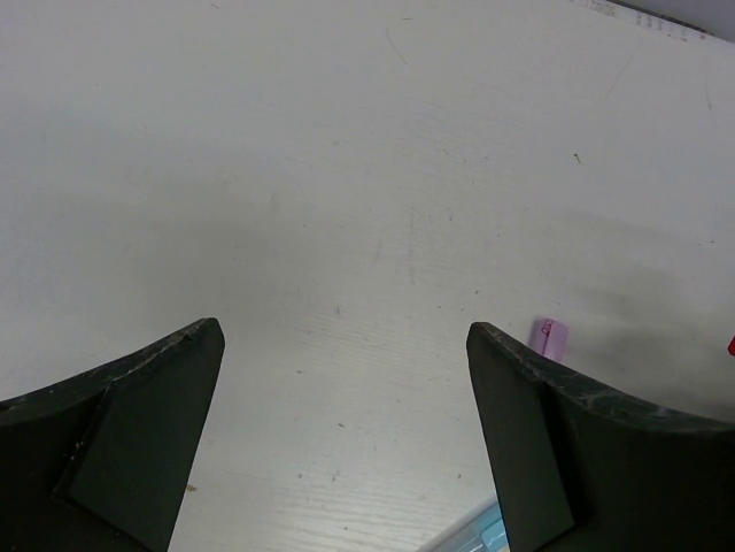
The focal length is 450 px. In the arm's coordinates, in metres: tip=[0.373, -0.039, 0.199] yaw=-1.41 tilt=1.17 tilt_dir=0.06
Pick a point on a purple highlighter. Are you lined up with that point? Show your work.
Purple highlighter: at (549, 334)
Where the gripper would land if lowered vertically: (296, 370)
Error right in the picture: about 0.200 m
Error up in the picture: about 0.031 m
Picture right, in the arm's axes = (cos(yaw), sin(yaw)) = (cos(-1.41), sin(-1.41)) = (0.160, -0.987)
Picture up, in the arm's axes = (-sin(yaw), cos(yaw)) = (0.987, 0.160)
Move = error right * picture right + error up * picture up = 0.200 * (0.160, -0.987) + 0.031 * (0.987, 0.160) = (0.063, -0.192) m
New position = tip + move = (0.373, -0.039) + (0.063, -0.192) = (0.436, -0.231) m
Length of the move = sqrt(0.063^2 + (-0.192)^2) = 0.202 m
Lined up (within 0.02 m)? 0.202 >= 0.02, so no
